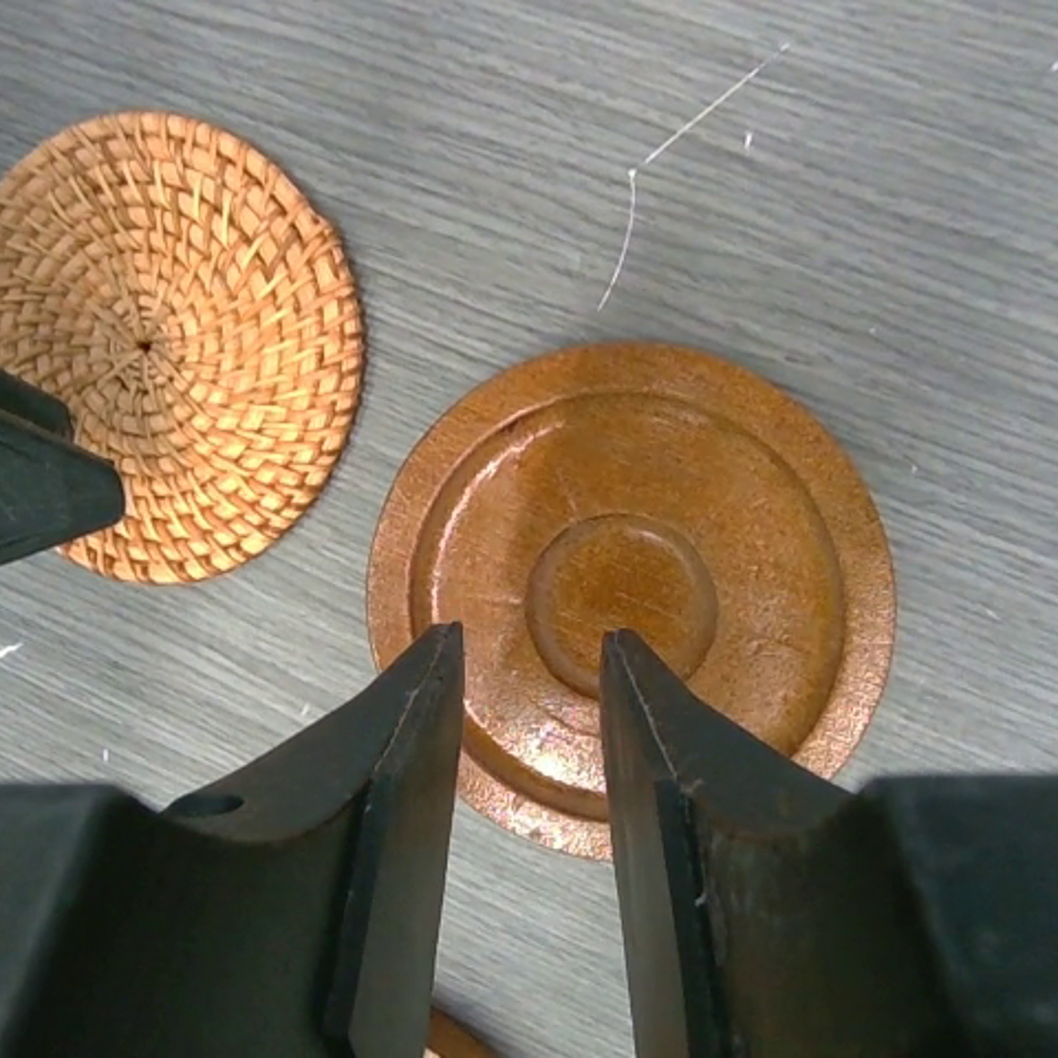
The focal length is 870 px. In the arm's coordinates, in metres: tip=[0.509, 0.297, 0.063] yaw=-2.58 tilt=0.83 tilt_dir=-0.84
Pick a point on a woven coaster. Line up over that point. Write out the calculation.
Woven coaster: at (148, 274)
Where the gripper would land: (561, 613)
Gap right in the image ≈ -0.095 m
Gap up in the image ≈ 0.075 m
Image right, in the arm's axes = (cos(yaw), sin(yaw)) = (cos(-2.58), sin(-2.58)) = (-0.846, -0.533)
Image up, in the arm's axes = (-sin(yaw), cos(yaw)) = (0.533, -0.846)
Move = gap right × image right + gap up × image up = -0.095 × (-0.846, -0.533) + 0.075 × (0.533, -0.846) = (0.120, -0.013) m
Goal = tip + move = (0.509, 0.297) + (0.120, -0.013) = (0.629, 0.284) m
Length of the move = √(0.120² + (-0.013)²) = 0.121 m
Lined up to begin with (within 0.02 m)? 0.121 ≥ 0.02, so no
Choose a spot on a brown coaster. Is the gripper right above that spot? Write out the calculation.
Brown coaster: at (638, 486)
Where the gripper would land: (561, 613)
Gap right in the image ≈ 0.016 m
Gap up in the image ≈ 0.028 m
Image right, in the arm's axes = (cos(yaw), sin(yaw)) = (cos(-2.58), sin(-2.58)) = (-0.846, -0.533)
Image up, in the arm's axes = (-sin(yaw), cos(yaw)) = (0.533, -0.846)
Move = gap right × image right + gap up × image up = 0.016 × (-0.846, -0.533) + 0.028 × (0.533, -0.846) = (0.001, -0.032) m
Goal = tip + move = (0.509, 0.297) + (0.001, -0.032) = (0.510, 0.265) m
Length of the move = √(0.001² + (-0.032)²) = 0.032 m
Lined up (within 0.02 m)? 0.032 ≥ 0.02, so no
